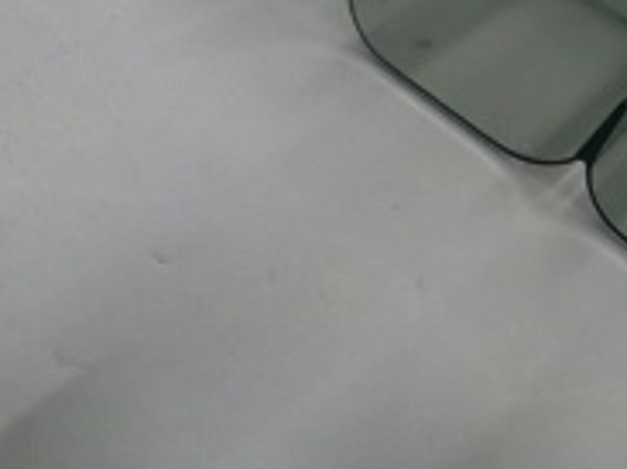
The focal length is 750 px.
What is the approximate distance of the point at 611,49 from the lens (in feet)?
0.601

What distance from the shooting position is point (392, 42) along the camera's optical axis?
0.170 metres

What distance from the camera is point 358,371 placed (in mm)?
122

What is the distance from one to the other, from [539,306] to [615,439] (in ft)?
0.084

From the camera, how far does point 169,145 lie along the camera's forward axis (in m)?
0.141

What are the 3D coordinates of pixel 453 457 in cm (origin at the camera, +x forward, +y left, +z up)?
(11.8, -2.2, -3.5)

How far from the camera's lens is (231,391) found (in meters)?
0.116

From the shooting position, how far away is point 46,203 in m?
0.128

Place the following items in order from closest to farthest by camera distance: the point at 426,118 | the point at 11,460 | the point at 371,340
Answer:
the point at 11,460 < the point at 371,340 < the point at 426,118

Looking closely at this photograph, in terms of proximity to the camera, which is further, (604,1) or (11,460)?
(604,1)

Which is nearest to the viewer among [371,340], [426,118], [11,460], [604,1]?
[11,460]

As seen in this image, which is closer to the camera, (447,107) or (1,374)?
(1,374)

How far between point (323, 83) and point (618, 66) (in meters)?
0.073

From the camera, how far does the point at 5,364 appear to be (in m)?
0.111

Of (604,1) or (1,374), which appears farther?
(604,1)

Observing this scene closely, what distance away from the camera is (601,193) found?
0.510 ft

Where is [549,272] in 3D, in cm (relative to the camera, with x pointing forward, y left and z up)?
(14.2, -4.3, -0.7)

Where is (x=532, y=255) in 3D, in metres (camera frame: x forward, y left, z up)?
(0.143, -0.041, -0.004)

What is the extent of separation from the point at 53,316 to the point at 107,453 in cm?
2.5

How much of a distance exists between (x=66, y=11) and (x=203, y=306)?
0.250 feet

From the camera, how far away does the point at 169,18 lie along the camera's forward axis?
16.1 centimetres

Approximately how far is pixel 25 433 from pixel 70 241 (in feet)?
0.112

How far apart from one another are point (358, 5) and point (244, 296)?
7.8cm
